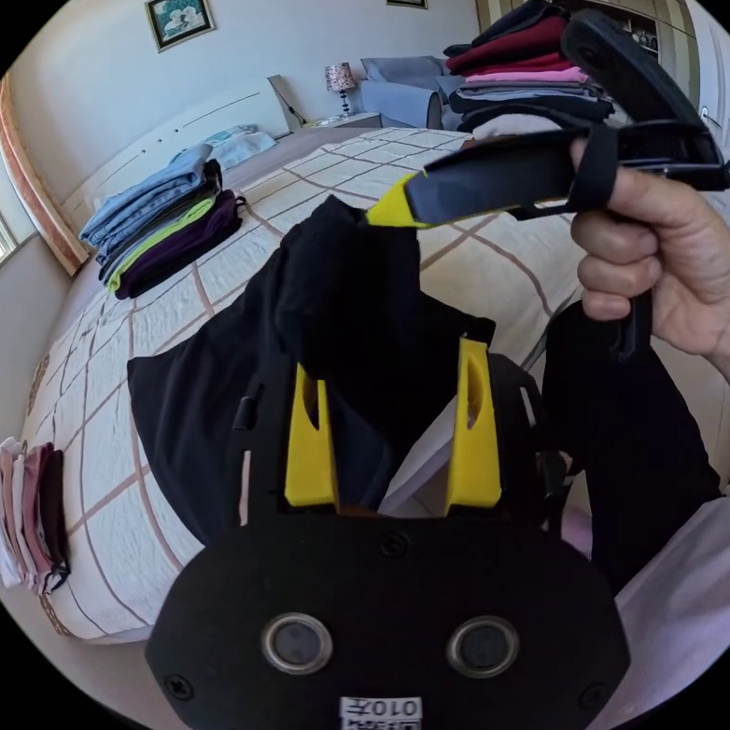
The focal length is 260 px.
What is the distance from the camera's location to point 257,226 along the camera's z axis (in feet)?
1.61

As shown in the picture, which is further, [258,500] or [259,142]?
[259,142]

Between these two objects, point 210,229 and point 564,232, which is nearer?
point 564,232

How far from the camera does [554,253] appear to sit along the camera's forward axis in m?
0.29

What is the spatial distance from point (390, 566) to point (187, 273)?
609 mm

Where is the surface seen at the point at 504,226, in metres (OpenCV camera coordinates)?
(0.208, -0.205, 0.322)

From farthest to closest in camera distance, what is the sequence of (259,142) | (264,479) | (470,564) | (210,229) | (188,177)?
(259,142)
(210,229)
(188,177)
(264,479)
(470,564)

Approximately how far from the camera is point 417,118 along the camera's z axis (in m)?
1.27

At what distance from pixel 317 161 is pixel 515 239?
73.6cm

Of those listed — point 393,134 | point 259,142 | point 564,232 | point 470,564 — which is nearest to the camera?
point 470,564

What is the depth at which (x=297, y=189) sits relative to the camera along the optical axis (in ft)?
1.87

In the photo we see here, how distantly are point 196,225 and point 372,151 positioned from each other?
0.57 metres

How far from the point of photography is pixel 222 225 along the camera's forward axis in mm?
494

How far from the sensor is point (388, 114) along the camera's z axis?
1424 mm

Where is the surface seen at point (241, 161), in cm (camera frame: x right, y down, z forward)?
(-74.5, -115.4, 113.7)

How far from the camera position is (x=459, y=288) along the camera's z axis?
28.2 centimetres

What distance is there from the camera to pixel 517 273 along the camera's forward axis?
28.1cm

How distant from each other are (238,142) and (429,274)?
173.5cm

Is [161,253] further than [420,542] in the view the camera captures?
Yes

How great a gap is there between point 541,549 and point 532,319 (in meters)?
0.29

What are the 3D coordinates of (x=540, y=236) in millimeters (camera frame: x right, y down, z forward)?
(259, -186, 304)

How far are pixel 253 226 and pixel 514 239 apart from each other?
0.51 m

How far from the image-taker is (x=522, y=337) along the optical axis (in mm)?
259
